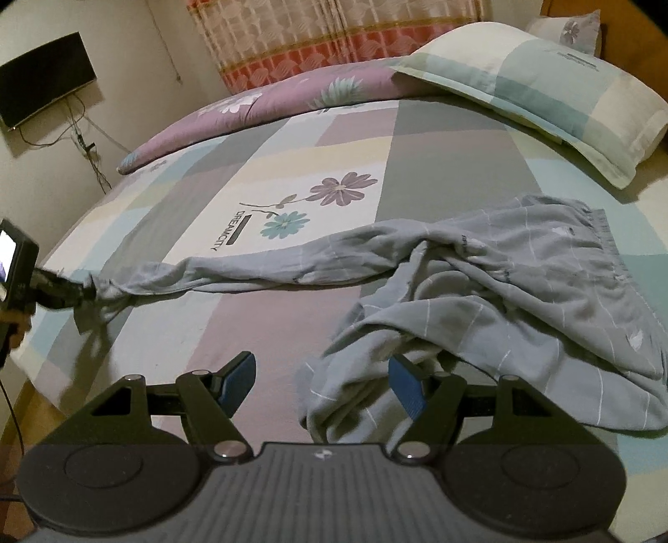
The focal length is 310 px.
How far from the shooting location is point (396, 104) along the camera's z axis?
28.84 inches

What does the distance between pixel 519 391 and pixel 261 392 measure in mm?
231

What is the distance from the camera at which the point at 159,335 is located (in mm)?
355

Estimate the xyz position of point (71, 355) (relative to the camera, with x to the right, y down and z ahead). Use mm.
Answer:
(-429, 115, 389)

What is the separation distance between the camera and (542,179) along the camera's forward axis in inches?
14.24

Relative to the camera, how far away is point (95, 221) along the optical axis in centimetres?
84.9

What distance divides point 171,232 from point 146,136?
1884mm

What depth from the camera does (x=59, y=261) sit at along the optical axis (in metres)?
0.745

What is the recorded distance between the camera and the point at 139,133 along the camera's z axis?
5.687 feet

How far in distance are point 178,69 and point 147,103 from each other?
0.535 meters

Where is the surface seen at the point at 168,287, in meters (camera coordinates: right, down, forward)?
(-0.223, 0.000, 0.405)

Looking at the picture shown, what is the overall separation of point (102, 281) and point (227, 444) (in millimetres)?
492

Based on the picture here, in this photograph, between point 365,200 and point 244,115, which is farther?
point 244,115

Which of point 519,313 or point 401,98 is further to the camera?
point 401,98

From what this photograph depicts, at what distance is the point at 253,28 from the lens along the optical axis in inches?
69.94

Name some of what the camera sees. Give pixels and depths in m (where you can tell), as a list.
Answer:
- black screen (46,79)
- checked pillow (543,92): 0.374 m
- folded purple quilt (272,100): 0.877 m
- patchwork bedsheet (272,326): 0.316 m

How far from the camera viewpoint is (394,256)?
306 millimetres

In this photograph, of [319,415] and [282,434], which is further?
[282,434]
